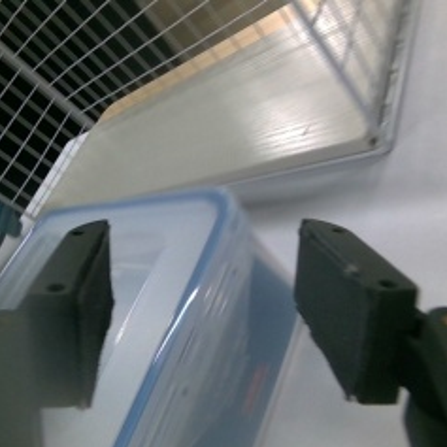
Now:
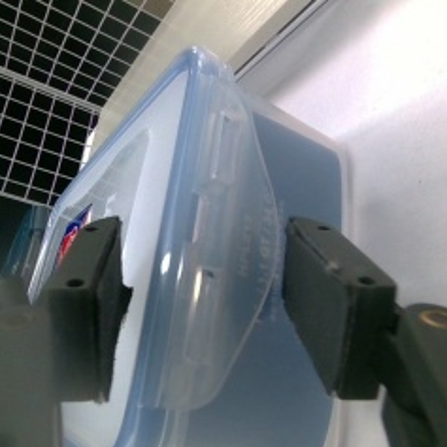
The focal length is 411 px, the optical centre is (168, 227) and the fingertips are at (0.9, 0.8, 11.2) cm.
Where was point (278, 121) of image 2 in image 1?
[268, 265]
